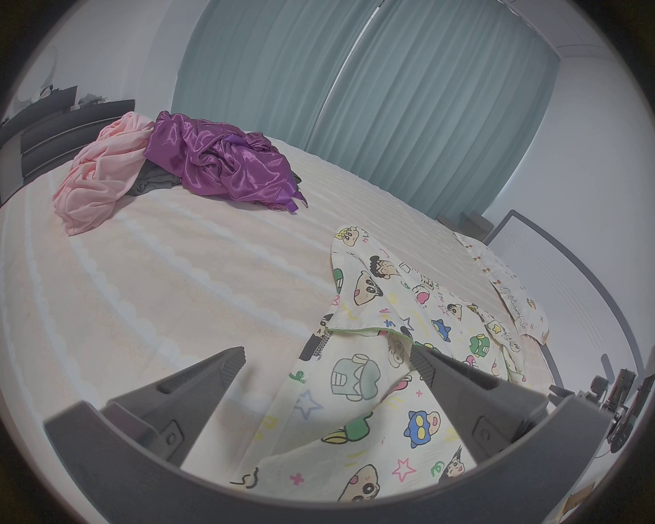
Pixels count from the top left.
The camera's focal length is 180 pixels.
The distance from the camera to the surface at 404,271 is 324 mm.
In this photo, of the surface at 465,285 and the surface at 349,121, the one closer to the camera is the surface at 465,285.
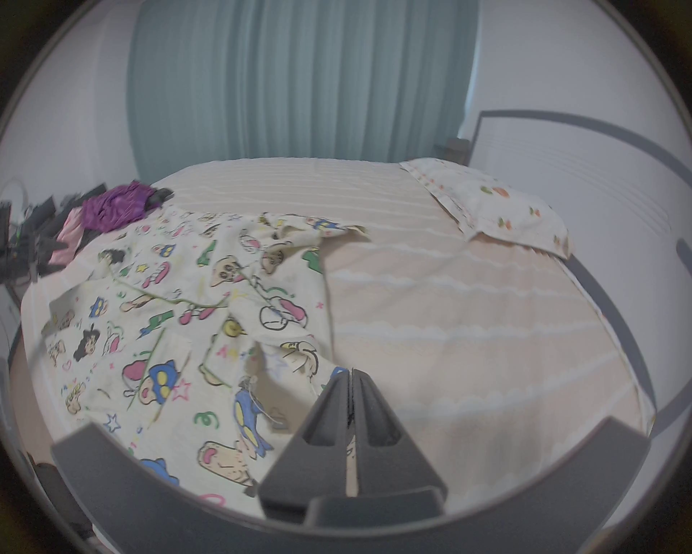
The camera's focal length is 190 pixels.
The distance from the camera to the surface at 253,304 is 136 mm.
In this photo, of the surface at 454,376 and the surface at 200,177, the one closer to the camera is the surface at 454,376.
